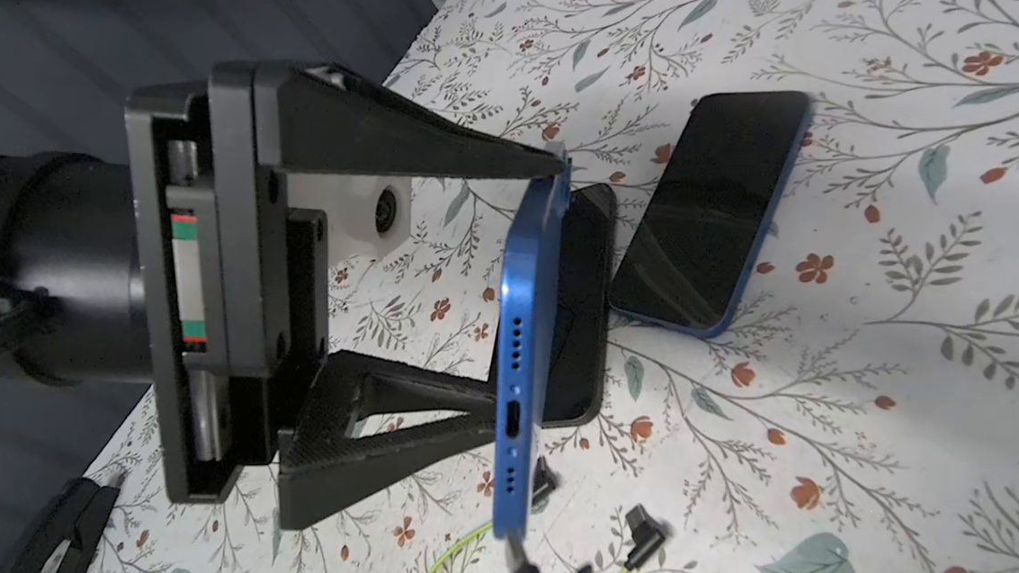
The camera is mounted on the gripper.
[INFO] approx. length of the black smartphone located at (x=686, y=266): 0.145 m.
